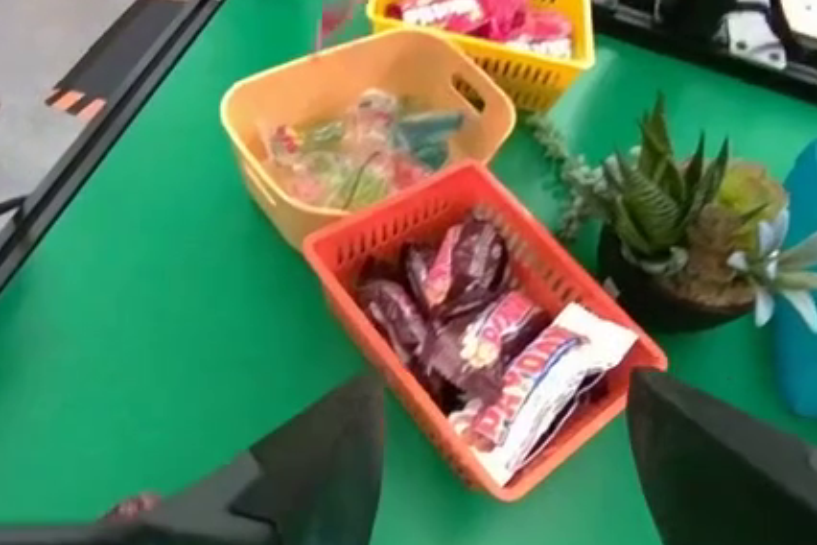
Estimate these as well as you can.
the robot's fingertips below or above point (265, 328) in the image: Below.
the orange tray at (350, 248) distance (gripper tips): 0.22 meters.
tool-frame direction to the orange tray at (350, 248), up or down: Down.
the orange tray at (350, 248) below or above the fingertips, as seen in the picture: Above.
